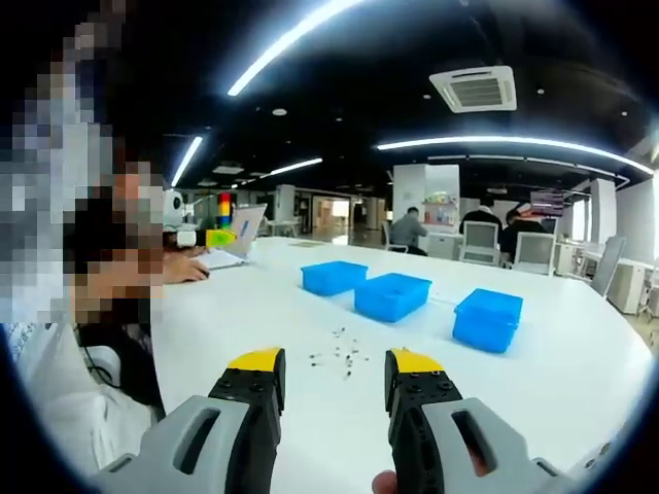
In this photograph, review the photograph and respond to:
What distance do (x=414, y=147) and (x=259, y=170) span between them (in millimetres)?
3609

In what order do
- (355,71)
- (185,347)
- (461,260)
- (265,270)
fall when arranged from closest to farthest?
(185,347) → (265,270) → (355,71) → (461,260)

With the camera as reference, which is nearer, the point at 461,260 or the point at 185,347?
the point at 185,347

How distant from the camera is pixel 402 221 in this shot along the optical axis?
10.173ft

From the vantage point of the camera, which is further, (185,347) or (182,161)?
(182,161)

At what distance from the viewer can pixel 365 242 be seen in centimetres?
464.3

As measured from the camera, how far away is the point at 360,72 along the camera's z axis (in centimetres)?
188.4

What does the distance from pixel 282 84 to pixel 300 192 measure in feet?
9.14

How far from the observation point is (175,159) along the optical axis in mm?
3635

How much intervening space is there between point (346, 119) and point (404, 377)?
376.2cm

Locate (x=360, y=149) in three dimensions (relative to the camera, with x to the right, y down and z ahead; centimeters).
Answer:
(56.8, -215.9, 436.6)

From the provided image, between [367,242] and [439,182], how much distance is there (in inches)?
77.98

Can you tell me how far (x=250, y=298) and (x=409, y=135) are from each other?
396.4 centimetres

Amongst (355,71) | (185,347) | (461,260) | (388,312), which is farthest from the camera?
(461,260)

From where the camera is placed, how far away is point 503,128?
88.26 inches

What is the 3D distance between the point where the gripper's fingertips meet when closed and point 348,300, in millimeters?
406

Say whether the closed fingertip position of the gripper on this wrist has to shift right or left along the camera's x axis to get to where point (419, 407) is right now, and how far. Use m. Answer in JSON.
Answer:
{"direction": "right", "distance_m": 0.019}

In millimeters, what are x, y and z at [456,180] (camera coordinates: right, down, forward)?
(2348, -1318, 3577)

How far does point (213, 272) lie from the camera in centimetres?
71.4

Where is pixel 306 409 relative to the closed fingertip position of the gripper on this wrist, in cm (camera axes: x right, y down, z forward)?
(-4.3, 12.1, 6.3)

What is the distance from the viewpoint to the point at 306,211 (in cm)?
483.4

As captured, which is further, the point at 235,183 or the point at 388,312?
the point at 235,183

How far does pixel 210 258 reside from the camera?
2.895ft

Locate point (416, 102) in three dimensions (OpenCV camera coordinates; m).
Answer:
(1.113, -1.999, 2.319)

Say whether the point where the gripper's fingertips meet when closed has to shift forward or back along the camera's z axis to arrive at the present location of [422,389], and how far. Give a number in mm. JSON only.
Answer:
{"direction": "back", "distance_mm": 59}

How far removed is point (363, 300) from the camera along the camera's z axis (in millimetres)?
452

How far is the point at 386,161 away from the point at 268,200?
296.9 centimetres
